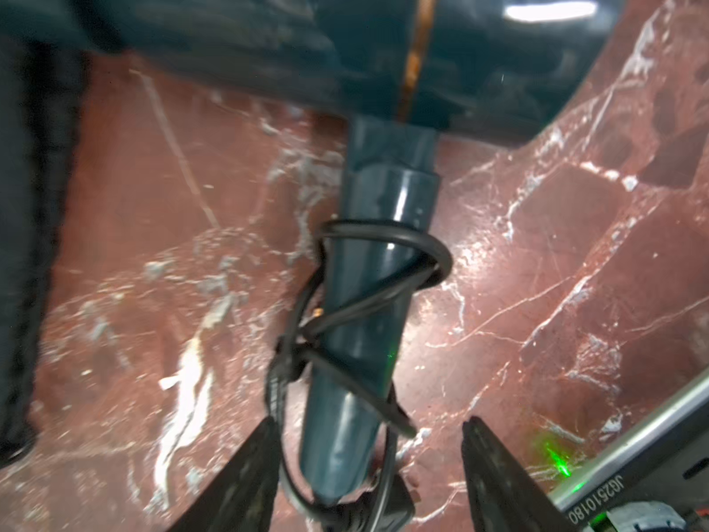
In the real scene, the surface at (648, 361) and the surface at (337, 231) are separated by one hundred seventy-six millimetres, point to point.
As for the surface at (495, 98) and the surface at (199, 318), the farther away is the surface at (199, 318).
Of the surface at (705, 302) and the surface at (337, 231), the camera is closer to the surface at (337, 231).
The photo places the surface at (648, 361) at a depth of one hundred forty-seven millimetres.
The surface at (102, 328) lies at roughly one hundred forty-eight millimetres from the camera.
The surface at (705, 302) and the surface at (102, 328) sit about two hundred ninety-three millimetres from each other.
